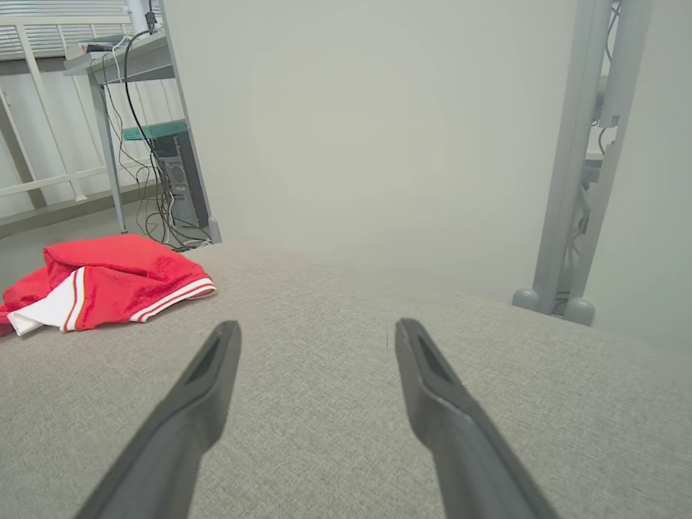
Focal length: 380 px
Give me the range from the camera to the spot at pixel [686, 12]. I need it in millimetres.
453

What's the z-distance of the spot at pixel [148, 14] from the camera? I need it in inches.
48.9

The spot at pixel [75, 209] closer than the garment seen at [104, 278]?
no

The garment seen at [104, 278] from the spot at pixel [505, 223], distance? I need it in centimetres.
58.1

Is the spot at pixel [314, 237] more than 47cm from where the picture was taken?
yes

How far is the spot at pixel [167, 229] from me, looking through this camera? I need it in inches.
69.3

